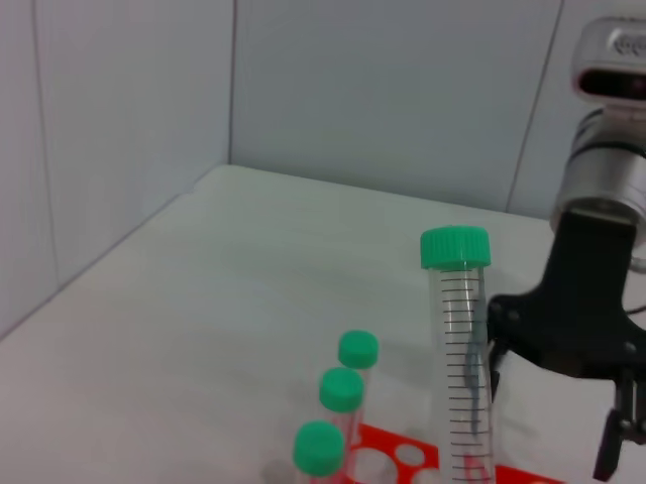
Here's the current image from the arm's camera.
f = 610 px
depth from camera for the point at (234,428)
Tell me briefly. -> Depth: 41.6 cm.
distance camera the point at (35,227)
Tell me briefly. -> The depth is 48.3 cm.
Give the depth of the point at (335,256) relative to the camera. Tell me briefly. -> It's about 64.7 cm away.
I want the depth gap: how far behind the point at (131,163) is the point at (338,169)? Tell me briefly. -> Depth difference is 22.7 cm.
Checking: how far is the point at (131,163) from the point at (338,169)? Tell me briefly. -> Best guess: 31.0 cm.
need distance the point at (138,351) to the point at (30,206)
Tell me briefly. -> Close to 13.7 cm.
